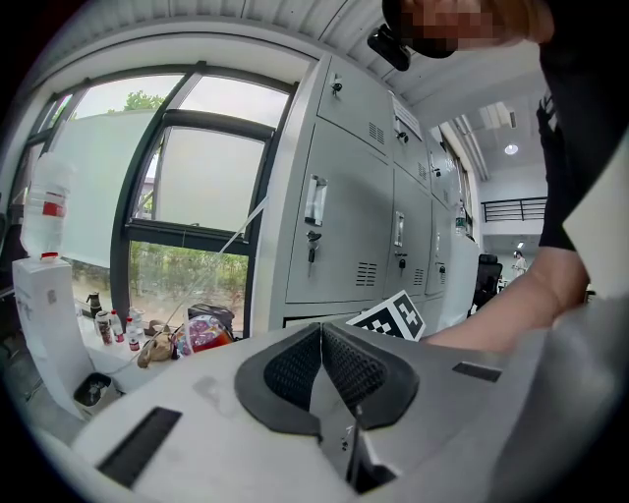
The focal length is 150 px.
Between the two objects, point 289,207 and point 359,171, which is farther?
point 359,171

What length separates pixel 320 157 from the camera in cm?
30.2

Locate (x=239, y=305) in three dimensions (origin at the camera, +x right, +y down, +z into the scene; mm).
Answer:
(-533, 375, 918)

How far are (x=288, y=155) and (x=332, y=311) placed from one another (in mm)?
394

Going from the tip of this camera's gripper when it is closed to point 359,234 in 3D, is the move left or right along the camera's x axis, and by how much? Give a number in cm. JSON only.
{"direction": "right", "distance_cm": 9.5}

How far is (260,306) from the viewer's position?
367 millimetres

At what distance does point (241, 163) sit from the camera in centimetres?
88.1

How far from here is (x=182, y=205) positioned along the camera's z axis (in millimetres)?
746

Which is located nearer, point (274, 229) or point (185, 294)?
point (274, 229)

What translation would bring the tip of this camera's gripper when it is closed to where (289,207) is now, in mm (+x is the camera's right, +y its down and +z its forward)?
(-61, -136, 166)

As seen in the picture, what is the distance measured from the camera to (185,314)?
1.976 ft

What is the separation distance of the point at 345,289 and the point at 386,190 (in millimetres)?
312

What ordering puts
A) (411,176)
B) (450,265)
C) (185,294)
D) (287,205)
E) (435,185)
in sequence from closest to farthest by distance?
(287,205) < (411,176) < (435,185) < (450,265) < (185,294)

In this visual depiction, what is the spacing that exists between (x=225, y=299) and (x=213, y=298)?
8.1 centimetres

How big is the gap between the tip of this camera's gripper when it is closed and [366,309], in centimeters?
31.5

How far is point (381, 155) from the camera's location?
0.39 m

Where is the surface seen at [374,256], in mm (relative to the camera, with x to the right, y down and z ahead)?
(155, 17, 383)

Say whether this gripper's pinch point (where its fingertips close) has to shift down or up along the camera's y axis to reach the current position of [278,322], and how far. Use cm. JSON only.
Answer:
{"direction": "down", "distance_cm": 9.1}

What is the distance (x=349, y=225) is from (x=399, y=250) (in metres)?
0.21

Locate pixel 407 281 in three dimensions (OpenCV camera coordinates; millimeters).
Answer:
(311, 107, 461)

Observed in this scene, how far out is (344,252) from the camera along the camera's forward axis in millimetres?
336

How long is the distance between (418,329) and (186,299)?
3.535 ft

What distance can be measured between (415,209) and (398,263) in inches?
8.68

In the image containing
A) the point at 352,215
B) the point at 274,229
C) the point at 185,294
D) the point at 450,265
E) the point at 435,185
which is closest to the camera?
the point at 274,229

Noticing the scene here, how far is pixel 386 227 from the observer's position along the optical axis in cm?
40.1

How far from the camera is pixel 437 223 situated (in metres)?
0.57

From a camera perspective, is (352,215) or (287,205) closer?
(287,205)
